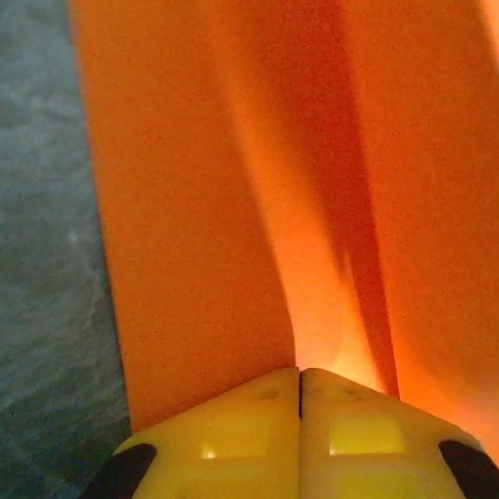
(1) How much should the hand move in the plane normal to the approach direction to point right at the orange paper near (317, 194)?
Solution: right 0.1 cm / up 4.1 cm
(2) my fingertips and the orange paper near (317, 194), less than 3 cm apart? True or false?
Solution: false
